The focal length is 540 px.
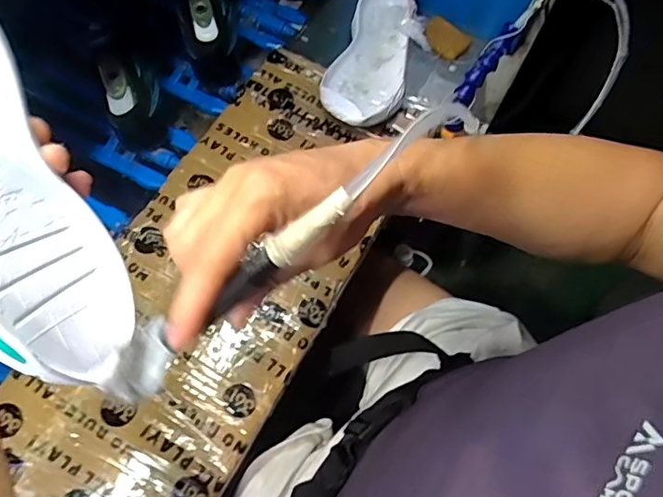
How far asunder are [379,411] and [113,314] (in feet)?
0.713

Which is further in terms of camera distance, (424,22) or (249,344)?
(424,22)

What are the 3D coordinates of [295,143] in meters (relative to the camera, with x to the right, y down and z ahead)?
(-0.045, -0.131, 0.664)

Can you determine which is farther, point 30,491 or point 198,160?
point 198,160

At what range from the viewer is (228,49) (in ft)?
2.306

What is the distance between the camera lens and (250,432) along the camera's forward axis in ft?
1.697

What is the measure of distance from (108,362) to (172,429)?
23.1cm

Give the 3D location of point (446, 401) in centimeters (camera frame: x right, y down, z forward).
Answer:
(7.6, 10.2, 36.4)

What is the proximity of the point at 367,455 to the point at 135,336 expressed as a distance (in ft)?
0.632

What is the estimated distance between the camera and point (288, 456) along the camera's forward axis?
0.575 metres

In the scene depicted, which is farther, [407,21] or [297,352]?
[407,21]

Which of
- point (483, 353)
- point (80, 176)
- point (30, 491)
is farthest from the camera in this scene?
point (483, 353)

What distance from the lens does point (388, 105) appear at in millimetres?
663

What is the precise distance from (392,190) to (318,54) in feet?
1.597

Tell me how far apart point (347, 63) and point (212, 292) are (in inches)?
20.03

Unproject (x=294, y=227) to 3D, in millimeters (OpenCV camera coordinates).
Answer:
(-18, -10, 255)

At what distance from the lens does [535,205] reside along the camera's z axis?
1.169ft

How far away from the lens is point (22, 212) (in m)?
0.274

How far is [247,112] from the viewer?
0.674m

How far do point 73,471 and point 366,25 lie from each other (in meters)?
0.629

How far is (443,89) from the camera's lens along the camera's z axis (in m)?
0.720

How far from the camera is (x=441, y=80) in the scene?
73.1 cm

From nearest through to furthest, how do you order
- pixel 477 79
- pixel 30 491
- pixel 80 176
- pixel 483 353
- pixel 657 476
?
pixel 657 476 < pixel 80 176 < pixel 30 491 < pixel 483 353 < pixel 477 79
